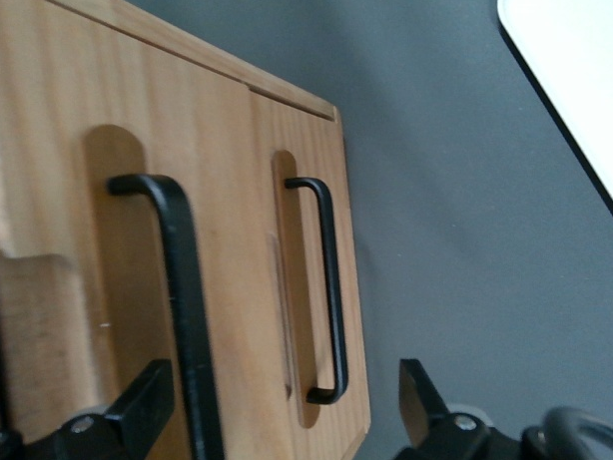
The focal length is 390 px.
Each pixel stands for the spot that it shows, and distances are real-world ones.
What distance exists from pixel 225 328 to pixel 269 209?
3.22 inches

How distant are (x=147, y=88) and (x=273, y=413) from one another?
0.183m

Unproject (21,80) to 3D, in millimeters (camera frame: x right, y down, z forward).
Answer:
(-89, -47, 120)

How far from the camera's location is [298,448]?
0.252 m

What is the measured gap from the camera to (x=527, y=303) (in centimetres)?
32.8

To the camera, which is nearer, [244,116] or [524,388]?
[244,116]

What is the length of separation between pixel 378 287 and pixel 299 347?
6.02 inches

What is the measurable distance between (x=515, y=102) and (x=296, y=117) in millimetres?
184

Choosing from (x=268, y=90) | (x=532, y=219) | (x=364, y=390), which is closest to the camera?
(x=268, y=90)

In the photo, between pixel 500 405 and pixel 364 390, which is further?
pixel 364 390

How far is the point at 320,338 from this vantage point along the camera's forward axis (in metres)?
0.286

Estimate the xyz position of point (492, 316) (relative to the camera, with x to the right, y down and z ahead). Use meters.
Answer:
(0.167, 0.078, 0.342)

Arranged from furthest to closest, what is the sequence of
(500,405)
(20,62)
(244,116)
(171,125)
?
1. (500,405)
2. (244,116)
3. (171,125)
4. (20,62)

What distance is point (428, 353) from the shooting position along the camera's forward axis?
0.371m

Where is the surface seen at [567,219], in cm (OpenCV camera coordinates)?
(21.1, -0.9, 30.8)

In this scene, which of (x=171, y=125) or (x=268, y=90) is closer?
(x=171, y=125)

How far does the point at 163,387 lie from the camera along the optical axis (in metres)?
0.130

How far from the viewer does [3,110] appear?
0.115 meters

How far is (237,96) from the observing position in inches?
8.60

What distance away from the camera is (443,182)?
34.8 centimetres

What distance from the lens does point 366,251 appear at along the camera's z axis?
0.389 m

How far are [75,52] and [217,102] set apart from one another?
0.075 metres

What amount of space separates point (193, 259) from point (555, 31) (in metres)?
0.328
